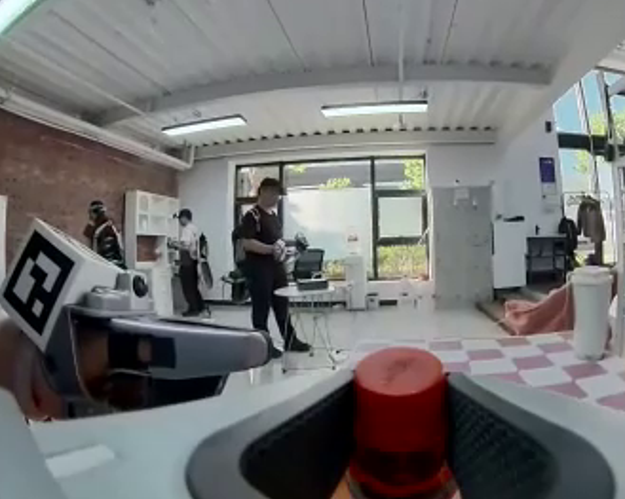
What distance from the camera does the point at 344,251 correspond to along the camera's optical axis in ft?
15.521

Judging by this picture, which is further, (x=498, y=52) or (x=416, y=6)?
(x=498, y=52)

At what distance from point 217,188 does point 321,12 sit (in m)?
3.780

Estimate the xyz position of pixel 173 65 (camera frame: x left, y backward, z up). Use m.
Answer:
(1.566, -2.730, 1.858)

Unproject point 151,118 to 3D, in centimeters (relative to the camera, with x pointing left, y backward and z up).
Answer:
(238.9, -387.5, 178.1)

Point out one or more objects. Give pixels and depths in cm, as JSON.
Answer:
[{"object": "red cap", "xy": [401, 405], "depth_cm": 7.8}]

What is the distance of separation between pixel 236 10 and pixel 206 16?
0.276 metres

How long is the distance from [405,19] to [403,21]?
0.99 inches

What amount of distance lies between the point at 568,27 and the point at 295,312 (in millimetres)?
4842

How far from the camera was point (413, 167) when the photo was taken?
4.318 m

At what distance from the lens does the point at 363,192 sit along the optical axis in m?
4.599

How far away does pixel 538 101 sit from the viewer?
2.385 m

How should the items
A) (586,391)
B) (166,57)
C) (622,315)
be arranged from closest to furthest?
(586,391) < (622,315) < (166,57)

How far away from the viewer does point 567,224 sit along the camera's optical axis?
11.206 feet

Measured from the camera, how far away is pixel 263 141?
16.217ft

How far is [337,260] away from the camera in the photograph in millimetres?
4779

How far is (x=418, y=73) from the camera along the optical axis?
2.457 m

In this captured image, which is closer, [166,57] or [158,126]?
[166,57]
